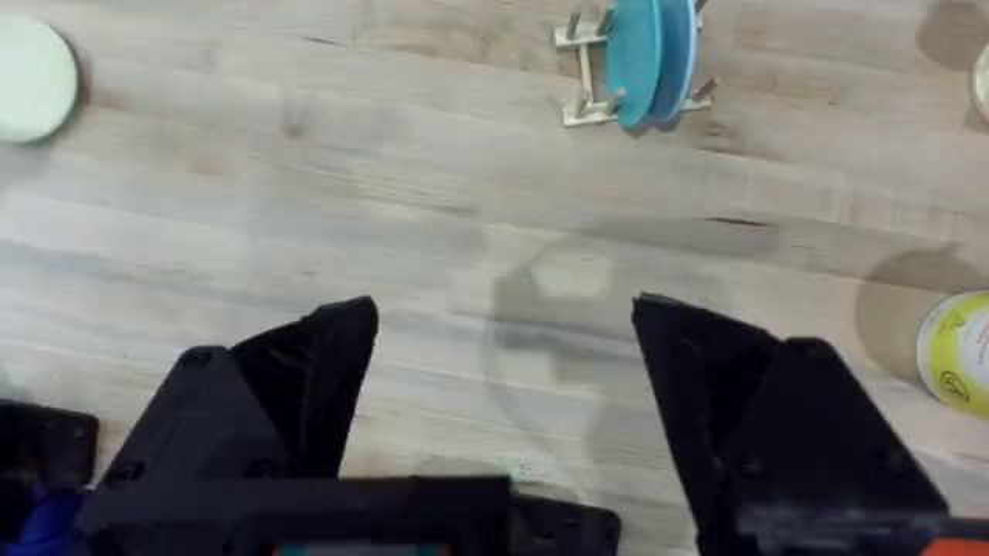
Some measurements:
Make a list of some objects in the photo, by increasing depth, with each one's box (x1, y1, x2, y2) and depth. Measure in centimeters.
- blue plate: [651, 0, 698, 122], 40.0 cm
- blue plate: [606, 0, 663, 128], 42.8 cm
- yellow and white can: [916, 290, 989, 419], 45.0 cm

